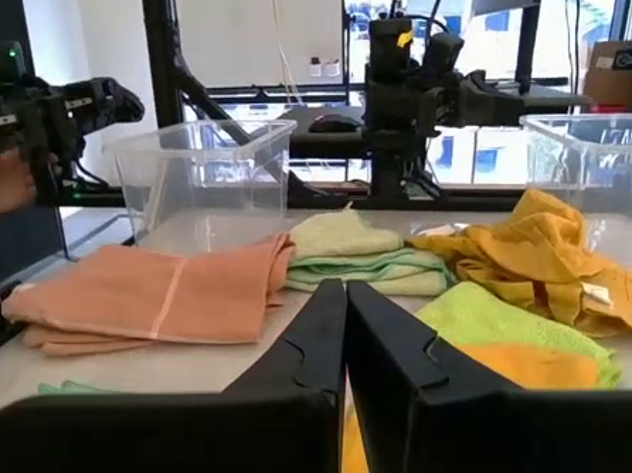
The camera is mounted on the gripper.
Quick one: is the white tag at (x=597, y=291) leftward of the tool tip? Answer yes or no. no
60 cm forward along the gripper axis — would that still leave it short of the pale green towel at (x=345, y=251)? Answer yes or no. no
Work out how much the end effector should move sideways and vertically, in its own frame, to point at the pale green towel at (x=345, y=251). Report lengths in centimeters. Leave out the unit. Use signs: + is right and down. 3.3, 16.1
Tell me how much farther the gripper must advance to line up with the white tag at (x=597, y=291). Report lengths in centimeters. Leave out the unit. 26.7
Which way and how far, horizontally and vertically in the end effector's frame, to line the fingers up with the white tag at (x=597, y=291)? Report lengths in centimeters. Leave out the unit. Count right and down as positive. 25.0, 15.0
